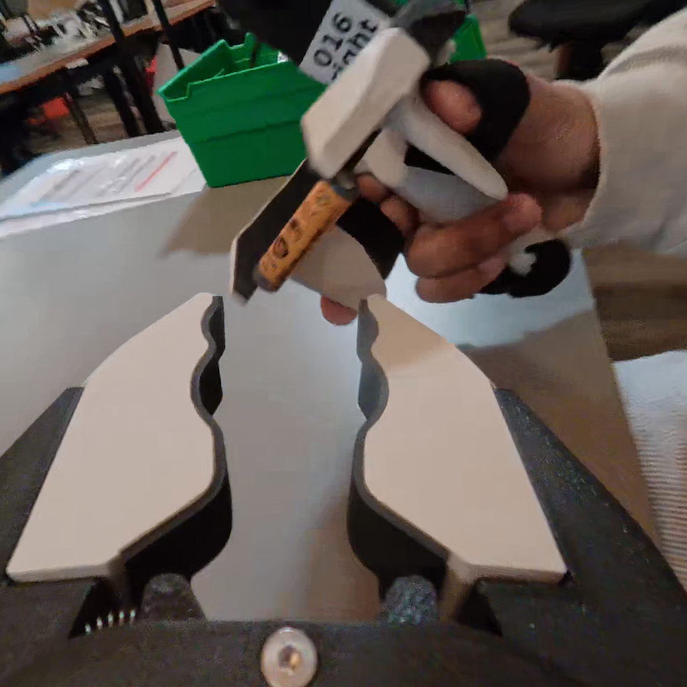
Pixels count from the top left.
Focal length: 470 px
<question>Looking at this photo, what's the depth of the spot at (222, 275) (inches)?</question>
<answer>14.0</answer>
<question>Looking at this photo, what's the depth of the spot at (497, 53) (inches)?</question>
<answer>129.1</answer>
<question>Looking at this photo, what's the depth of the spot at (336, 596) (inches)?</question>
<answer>6.9</answer>
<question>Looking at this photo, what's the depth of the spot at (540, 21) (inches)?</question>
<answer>65.8</answer>
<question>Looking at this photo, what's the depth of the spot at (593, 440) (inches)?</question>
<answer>8.1</answer>
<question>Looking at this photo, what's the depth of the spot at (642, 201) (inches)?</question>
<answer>10.1</answer>
